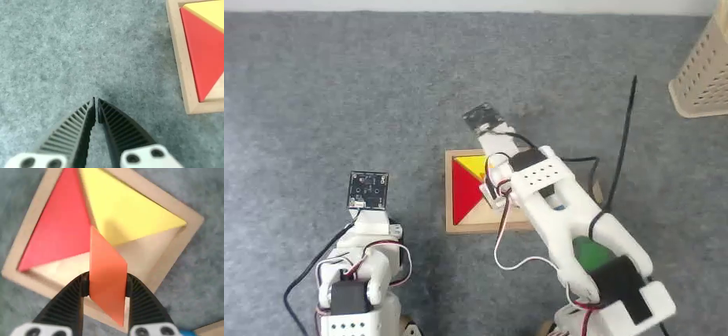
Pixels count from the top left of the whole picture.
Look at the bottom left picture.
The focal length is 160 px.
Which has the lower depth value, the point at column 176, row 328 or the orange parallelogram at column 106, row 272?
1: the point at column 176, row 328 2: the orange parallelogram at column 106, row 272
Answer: 1: the point at column 176, row 328
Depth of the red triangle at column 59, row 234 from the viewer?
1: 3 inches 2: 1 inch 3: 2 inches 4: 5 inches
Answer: 4: 5 inches
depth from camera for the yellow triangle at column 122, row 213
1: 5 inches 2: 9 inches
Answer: 1: 5 inches
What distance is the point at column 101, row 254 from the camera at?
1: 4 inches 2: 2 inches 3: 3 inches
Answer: 1: 4 inches
